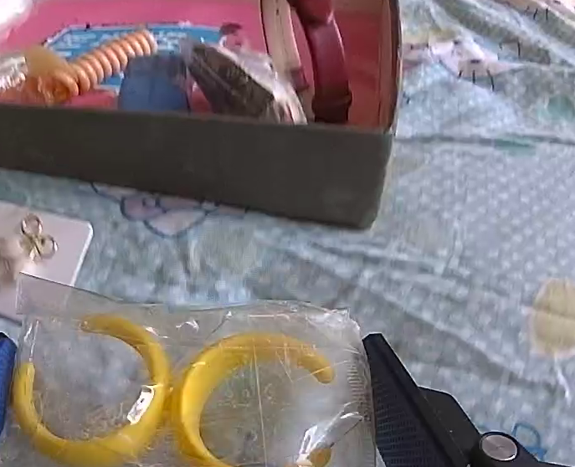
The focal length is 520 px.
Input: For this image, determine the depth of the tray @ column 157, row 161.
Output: Roughly 18.3 cm.
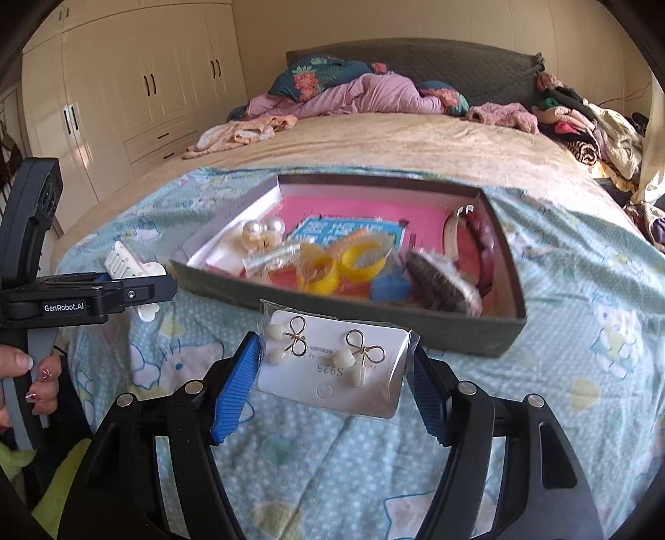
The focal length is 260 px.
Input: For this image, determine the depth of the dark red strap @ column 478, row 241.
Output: Roughly 15.1 cm.
